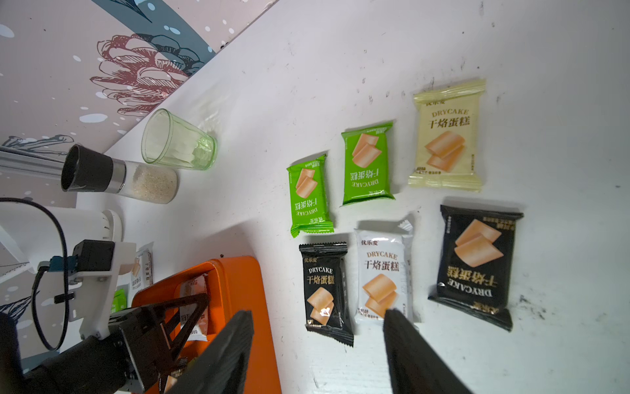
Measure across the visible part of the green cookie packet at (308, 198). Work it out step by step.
Real size: about 7.5 cm
Opposite edges: (305, 162), (312, 232)
Apparent size = sqrt((312 - 305)^2 + (232 - 162)^2) = 70 px
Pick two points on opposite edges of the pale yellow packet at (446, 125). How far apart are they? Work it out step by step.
Real size: about 8.3 cm
Opposite edges: (444, 187), (448, 87)
Apparent size = sqrt((448 - 444)^2 + (187 - 87)^2) = 100 px
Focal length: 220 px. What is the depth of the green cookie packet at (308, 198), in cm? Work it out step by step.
Depth = focal length * real size / apparent size = 220 * 7.5 / 70 = 23.6 cm
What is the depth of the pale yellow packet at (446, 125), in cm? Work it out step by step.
Depth = focal length * real size / apparent size = 220 * 8.3 / 100 = 18.3 cm
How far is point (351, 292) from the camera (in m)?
0.221
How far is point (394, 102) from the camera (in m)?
0.231
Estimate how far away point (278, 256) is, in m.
0.271
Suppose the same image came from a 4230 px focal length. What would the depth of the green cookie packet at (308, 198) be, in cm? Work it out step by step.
Depth = focal length * real size / apparent size = 4230 * 7.5 / 70 = 453.2 cm
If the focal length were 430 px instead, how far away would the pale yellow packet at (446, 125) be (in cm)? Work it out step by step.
Depth = focal length * real size / apparent size = 430 * 8.3 / 100 = 35.7 cm
